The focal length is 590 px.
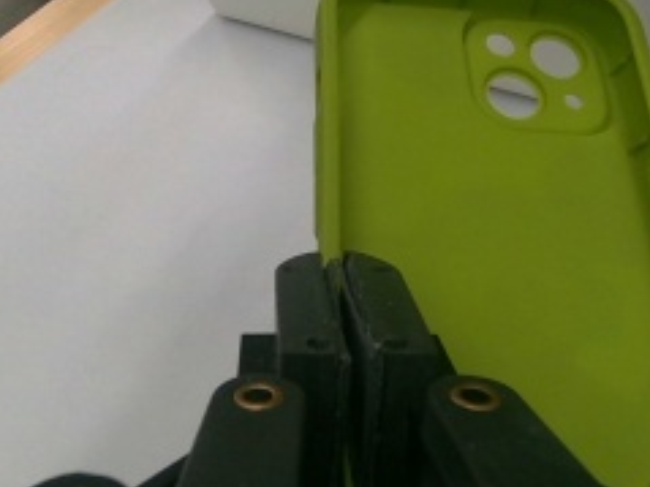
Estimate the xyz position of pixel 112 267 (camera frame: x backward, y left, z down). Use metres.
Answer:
(-0.279, 0.104, 0.012)

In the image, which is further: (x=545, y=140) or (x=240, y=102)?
(x=240, y=102)

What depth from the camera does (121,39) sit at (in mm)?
402

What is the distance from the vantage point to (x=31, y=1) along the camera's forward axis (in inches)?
68.93

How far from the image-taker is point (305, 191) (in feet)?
0.957

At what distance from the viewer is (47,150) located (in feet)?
1.121

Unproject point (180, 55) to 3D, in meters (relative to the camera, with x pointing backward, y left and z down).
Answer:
(-0.378, 0.093, -0.121)

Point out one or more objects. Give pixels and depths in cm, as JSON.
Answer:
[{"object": "case", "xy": [512, 257], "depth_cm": 11.1}]

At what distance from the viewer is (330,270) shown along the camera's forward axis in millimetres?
98

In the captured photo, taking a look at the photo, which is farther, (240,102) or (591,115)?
(240,102)

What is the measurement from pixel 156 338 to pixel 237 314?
0.038 m

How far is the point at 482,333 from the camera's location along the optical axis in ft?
0.337

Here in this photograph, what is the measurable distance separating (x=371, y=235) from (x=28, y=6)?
198.8 centimetres

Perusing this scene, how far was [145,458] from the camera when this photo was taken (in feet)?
0.718

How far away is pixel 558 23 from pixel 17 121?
33.3 cm

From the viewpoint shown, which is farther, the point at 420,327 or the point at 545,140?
the point at 545,140

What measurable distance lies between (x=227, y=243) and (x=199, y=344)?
54mm

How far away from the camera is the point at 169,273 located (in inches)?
10.74
